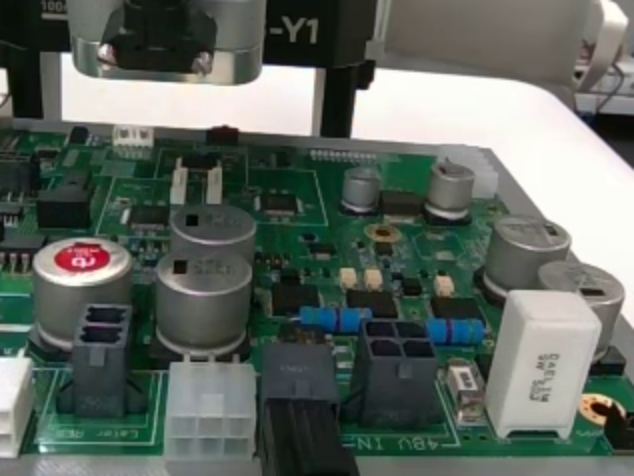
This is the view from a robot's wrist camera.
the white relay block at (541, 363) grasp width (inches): 0.6
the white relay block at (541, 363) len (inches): 0.9
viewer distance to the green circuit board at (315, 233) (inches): 7.8
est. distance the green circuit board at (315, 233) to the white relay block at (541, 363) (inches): 3.2
